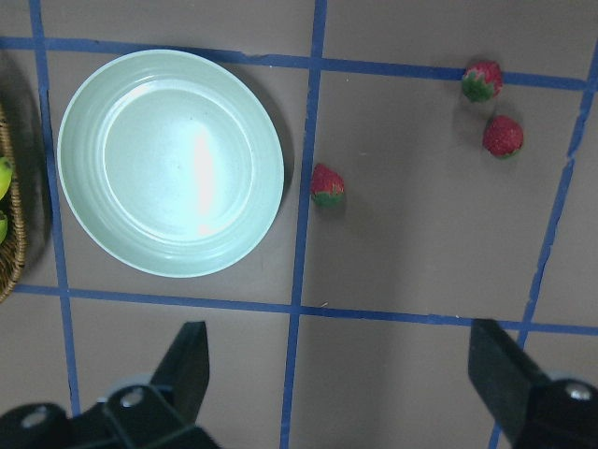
**Question:** On which side should I place a label so it sits over the strawberry at pixel [482, 79], left or right?
**Answer:** Right.

**Question:** Which side of the image is free of the strawberry at pixel [482, 79], right or left?
**Answer:** Left.

**Question:** Taking max over x of the image's centre point and the plate at pixel [171, 154], which would be picked, the centre or the object?
**Answer:** The centre.

